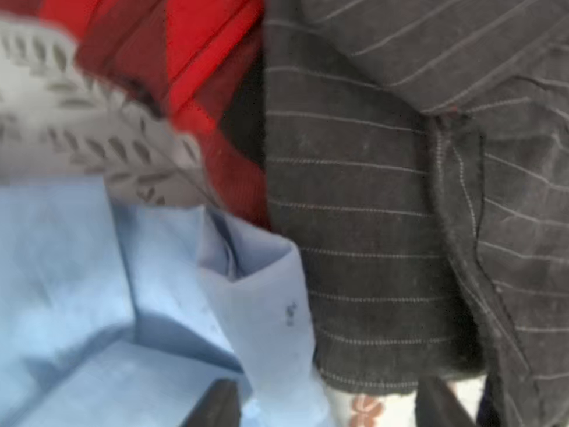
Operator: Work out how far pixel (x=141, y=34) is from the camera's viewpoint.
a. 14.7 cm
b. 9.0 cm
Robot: b.
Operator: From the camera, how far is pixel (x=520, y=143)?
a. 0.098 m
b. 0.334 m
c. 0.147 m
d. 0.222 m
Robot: a.
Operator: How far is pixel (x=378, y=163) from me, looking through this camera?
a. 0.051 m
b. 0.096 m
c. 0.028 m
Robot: b.
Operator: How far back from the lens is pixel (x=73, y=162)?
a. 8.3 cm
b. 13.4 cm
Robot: b.
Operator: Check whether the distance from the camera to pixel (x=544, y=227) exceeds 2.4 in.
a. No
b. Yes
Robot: b.
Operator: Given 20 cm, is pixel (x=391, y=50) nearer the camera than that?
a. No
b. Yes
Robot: b.
